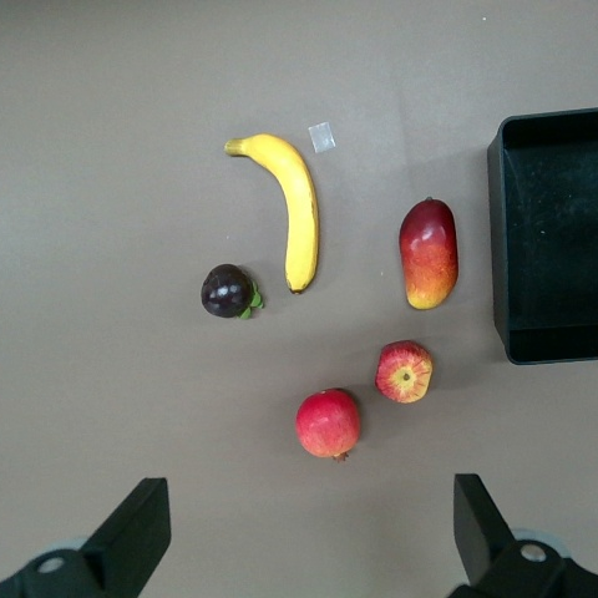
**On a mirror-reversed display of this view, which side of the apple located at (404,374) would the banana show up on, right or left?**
right

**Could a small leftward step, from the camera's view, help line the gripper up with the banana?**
yes

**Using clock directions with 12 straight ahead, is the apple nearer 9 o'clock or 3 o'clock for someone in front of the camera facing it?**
9 o'clock

